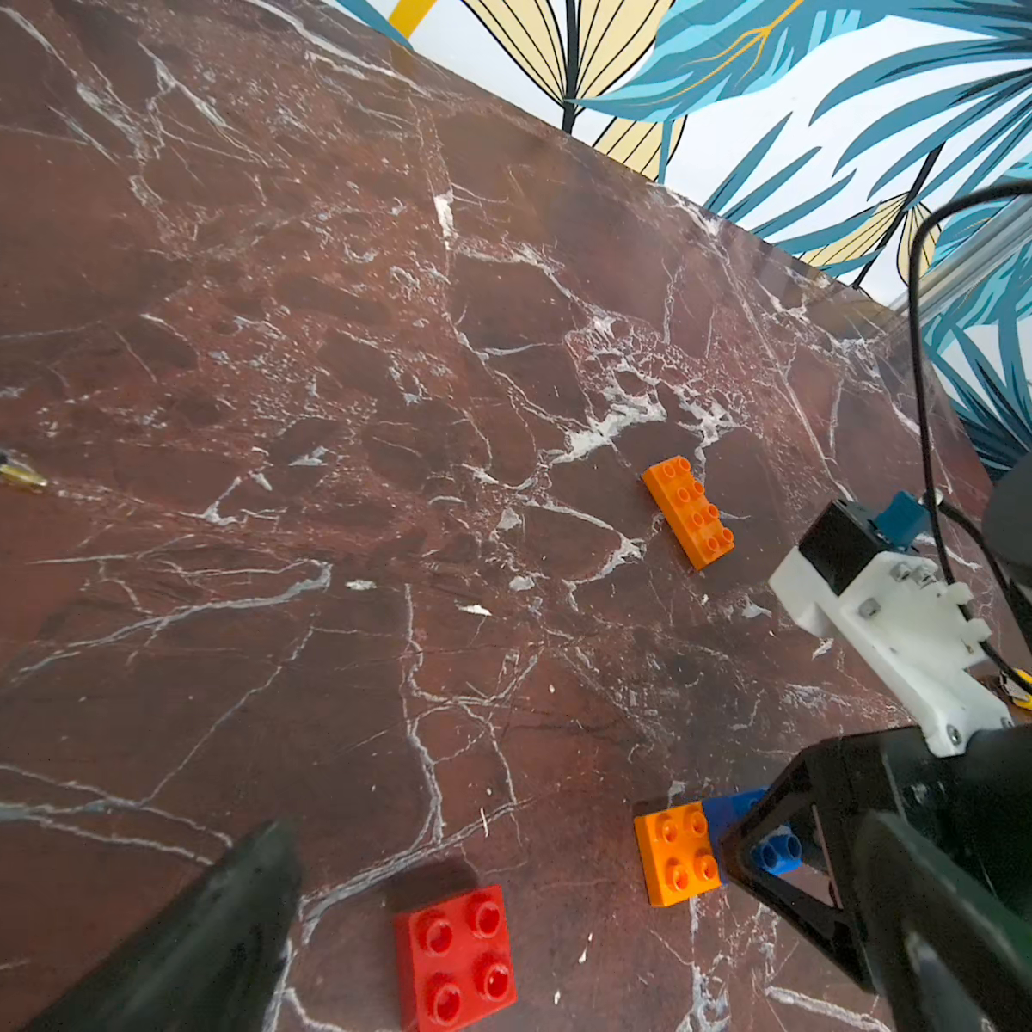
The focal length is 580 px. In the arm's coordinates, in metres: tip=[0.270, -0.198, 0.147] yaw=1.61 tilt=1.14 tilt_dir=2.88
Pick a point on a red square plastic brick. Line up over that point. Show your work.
Red square plastic brick: at (454, 936)
Where the gripper would land: (353, 882)
Gap right in the image ≈ 0.028 m
Gap up in the image ≈ -0.013 m
Image right, in the arm's axes = (cos(yaw), sin(yaw)) = (cos(1.61), sin(1.61)) = (-0.039, 0.999)
Image up, in the arm's axes = (-sin(yaw), cos(yaw)) = (-0.999, -0.039)
Move = gap right · image right + gap up · image up = 0.028 · (-0.039, 0.999) + (-0.013) · (-0.999, -0.039) = (0.012, 0.028) m
Goal = tip + move = (0.270, -0.198) + (0.012, 0.028) = (0.282, -0.170) m
Length of the move = √(0.012² + 0.028²) = 0.030 m
Lined up already (within 0.02 m)? 0.030 ≥ 0.02, so no
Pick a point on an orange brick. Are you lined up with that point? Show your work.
Orange brick: at (678, 492)
Where the gripper would land: (353, 882)
Gap right in the image ≈ 0.146 m
Gap up in the image ≈ 0.190 m
Image right, in the arm's axes = (cos(yaw), sin(yaw)) = (cos(1.61), sin(1.61)) = (-0.039, 0.999)
Image up, in the arm's axes = (-sin(yaw), cos(yaw)) = (-0.999, -0.039)
Move = gap right · image right + gap up · image up = 0.146 · (-0.039, 0.999) + 0.190 · (-0.999, -0.039) = (-0.196, 0.138) m
Goal = tip + move = (0.270, -0.198) + (-0.196, 0.138) = (0.074, -0.060) m
Length of the move = √((-0.196)² + 0.138²) = 0.240 m
Lined up (within 0.02 m)? 0.240 ≥ 0.02, so no
